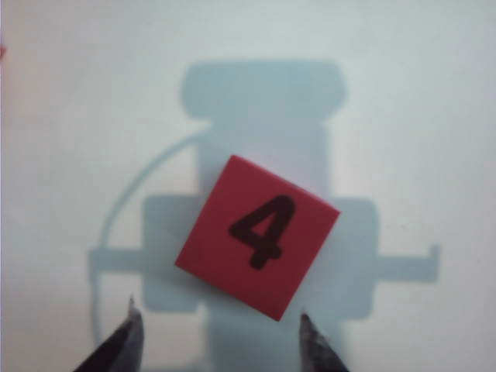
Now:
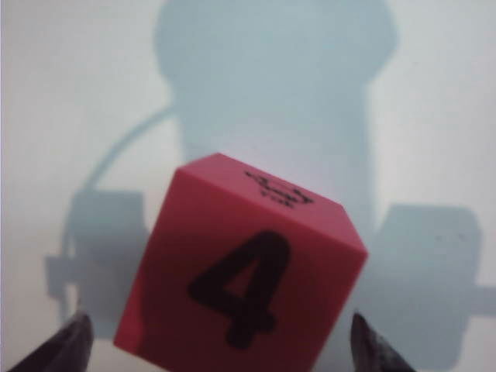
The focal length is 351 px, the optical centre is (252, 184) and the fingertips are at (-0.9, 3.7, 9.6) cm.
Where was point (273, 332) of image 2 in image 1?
[279, 259]
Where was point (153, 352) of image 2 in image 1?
[202, 269]
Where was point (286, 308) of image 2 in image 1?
[288, 243]
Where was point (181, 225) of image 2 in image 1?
[229, 190]
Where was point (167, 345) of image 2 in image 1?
[211, 266]
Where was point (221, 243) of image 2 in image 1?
[253, 202]
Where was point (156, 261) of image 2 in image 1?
[210, 211]
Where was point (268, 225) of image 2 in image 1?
[283, 192]
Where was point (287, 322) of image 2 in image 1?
[289, 252]
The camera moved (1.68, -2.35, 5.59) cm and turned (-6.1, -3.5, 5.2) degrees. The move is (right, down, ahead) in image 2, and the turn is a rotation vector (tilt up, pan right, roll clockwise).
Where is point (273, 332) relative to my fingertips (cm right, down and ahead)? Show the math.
In image 1: (279, 259)
Lens distortion: small
Corrected for the turn = (279, 259) rotated by (6.1, 3.5, -5.2) degrees = (305, 217)
Disparity in y = 217 - 332 = -115 px
Pixels from centre = 217 - 184 = 33 px
Depth = (focal length * move down - pixels from centre * move ahead) / disparity = (351 * (-2.35) - 33 * 5.59) / (-115) = (-824.85 - 184.47) / (-115) = -1009.32 / (-115) = 8.8 cm
Right of the camera = (x - centre x) * depth / focal length = (273 - 252) * 8.8 / 351 = 0.5 cm
Down from the camera = (y - centre y) * depth / focal length = (332 - 184) * 8.8 / 351 = 3.7 cm
Offset = (right, down, depth) - fingertips = (0.5, 3.7, 8.8) - (-0.9, 3.7, 9.6) = (1.4, 0.0, -0.8) cm
Between the fingers? yes
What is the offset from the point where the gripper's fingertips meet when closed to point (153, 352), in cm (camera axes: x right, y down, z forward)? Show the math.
In image 1: (202, 269)
Lens distortion: small
Corrected for the turn = (202, 269) rotated by (6.1, 3.5, -5.2) degrees = (231, 233)
Disparity in y = 233 - 352 = -119 px
Pixels from centre = 233 - 184 = 49 px
Depth = (focal length * move down - pixels from centre * move ahead) / disparity = (351 * (-2.35) - 49 * 5.59) / (-119) = (-824.85 - 273.91) / (-119) = -1098.76 / (-119) = 9.2 cm
Right of the camera = (x - centre x) * depth / focal length = (153 - 252) * 9.2 / 351 = -2.6 cm
Down from the camera = (y - centre y) * depth / focal length = (352 - 184) * 9.2 / 351 = 4.4 cm
Offset = (right, down, depth) - fingertips = (-2.6, 4.4, 9.2) - (-0.9, 3.7, 9.6) = (-1.7, 0.7, -0.4) cm
Between the fingers? yes
